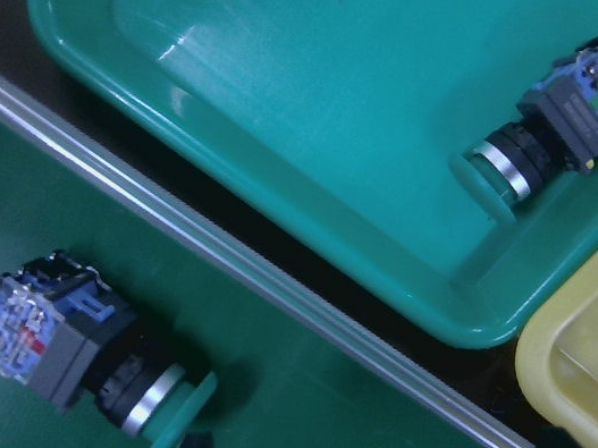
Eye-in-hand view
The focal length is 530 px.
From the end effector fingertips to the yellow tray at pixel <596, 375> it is 15.4 cm.
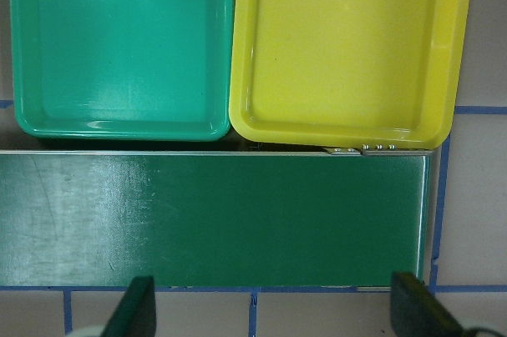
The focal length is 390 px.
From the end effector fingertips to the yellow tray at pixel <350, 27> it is 38.2 cm.
